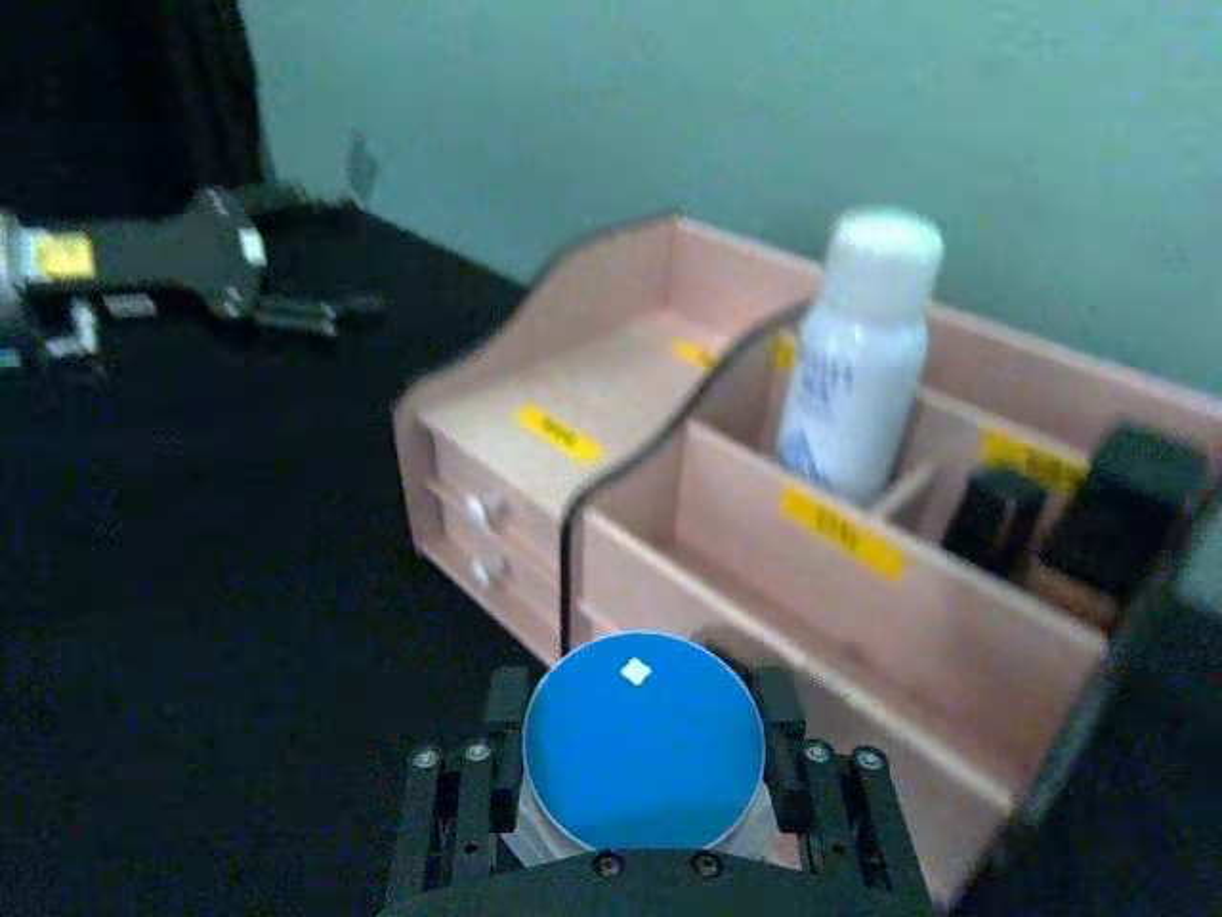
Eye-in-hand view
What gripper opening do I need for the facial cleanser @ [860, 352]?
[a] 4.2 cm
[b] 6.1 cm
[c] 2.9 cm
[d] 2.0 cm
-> a
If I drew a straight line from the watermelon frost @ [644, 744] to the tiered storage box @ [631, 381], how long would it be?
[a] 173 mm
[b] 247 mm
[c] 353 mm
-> b
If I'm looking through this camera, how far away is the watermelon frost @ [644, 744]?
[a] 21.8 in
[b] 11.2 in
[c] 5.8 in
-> c
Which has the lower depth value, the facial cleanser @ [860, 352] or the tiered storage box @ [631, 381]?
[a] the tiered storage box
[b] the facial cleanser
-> b
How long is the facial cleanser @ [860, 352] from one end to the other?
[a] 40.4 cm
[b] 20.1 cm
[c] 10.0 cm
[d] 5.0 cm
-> c
